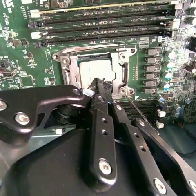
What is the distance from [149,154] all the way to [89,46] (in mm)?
146

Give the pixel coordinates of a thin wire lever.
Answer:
(143, 117)

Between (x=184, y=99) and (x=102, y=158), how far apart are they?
207mm

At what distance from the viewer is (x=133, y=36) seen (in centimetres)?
18.9

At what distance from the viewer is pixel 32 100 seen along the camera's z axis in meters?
0.086

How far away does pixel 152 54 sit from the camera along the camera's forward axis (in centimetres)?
19.5

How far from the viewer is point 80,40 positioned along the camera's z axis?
0.617 ft

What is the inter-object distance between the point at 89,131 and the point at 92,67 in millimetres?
124

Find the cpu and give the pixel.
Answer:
(94,69)

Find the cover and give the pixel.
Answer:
(69, 73)

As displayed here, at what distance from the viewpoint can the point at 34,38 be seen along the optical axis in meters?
0.169

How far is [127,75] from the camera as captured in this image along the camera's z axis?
20.6cm

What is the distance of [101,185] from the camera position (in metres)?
0.061

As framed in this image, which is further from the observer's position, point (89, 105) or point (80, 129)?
point (89, 105)

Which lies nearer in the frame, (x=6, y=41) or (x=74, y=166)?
(x=74, y=166)

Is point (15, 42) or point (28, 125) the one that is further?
point (15, 42)

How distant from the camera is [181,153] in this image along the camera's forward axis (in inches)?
8.17

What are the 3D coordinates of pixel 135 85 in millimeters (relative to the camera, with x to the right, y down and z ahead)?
(51, -17, 222)

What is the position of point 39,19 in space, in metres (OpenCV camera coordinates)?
(-0.064, -0.085, 0.170)

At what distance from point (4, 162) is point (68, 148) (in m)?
0.027
